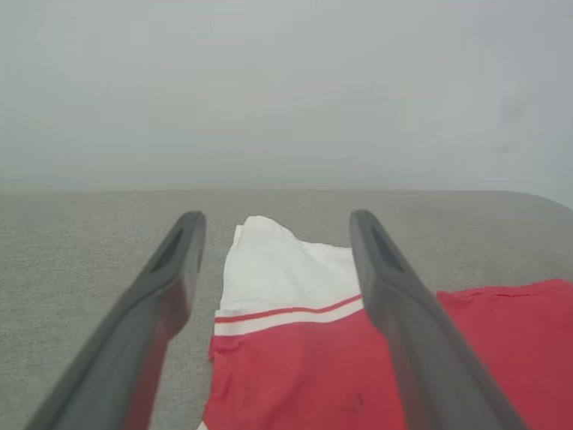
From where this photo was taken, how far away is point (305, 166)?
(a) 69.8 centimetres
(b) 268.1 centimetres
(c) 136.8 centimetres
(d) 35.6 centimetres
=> (a)
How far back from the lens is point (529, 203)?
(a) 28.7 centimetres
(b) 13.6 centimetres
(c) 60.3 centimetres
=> (c)
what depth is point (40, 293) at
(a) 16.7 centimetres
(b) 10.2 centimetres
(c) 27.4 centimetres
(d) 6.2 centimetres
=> (c)
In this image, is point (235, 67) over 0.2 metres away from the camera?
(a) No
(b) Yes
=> (b)
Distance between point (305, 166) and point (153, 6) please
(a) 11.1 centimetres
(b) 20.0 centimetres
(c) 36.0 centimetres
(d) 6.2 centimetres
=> (c)
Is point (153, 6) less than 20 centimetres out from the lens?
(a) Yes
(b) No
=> (b)
